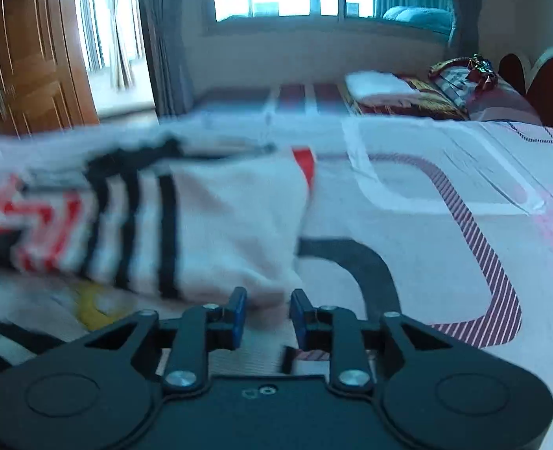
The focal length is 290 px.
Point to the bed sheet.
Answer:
(453, 214)

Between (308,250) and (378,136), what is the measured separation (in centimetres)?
25.0

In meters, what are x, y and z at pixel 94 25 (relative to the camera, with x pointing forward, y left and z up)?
(2.495, 2.271, 2.518)

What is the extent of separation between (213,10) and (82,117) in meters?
1.368

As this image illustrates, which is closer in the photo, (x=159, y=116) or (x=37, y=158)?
(x=37, y=158)

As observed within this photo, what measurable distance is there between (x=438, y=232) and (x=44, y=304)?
342mm

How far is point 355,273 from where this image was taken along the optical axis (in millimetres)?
202

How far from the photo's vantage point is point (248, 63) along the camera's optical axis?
165.5 cm

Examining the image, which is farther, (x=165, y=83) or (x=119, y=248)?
(x=165, y=83)

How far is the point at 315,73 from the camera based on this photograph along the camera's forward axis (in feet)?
5.500

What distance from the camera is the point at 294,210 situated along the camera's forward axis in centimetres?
24.8

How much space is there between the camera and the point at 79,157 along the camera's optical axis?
38.7 cm

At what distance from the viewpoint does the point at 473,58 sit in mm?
1216

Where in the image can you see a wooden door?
(28,61)

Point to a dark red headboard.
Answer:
(552, 91)

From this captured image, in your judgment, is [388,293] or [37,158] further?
[37,158]

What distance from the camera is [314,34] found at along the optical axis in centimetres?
153.5

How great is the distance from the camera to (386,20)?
4.771 ft

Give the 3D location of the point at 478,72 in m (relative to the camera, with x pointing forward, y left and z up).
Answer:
(1.081, -1.039, 0.782)

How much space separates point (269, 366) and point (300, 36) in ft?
6.175
